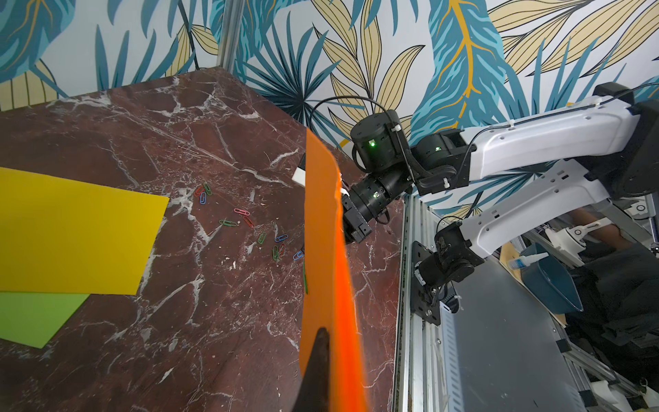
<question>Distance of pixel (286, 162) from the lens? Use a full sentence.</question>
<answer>From where the picture was taken, pixel (286, 162) is about 58.5 centimeters away.</answer>
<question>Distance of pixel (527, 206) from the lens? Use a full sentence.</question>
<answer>From where the picture was taken, pixel (527, 206) is about 38.4 centimeters away.</answer>
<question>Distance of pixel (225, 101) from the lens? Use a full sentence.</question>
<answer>From where the picture was taken, pixel (225, 101) is about 61.9 centimeters away.</answer>
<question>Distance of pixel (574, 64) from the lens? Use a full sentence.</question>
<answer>From where the picture was taken, pixel (574, 64) is about 51.1 centimeters away.</answer>
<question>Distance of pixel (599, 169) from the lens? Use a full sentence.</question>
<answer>From where the picture was taken, pixel (599, 169) is about 32.4 centimeters away.</answer>
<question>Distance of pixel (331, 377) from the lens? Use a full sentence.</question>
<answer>From where the picture was taken, pixel (331, 377) is about 6.8 centimeters away.</answer>
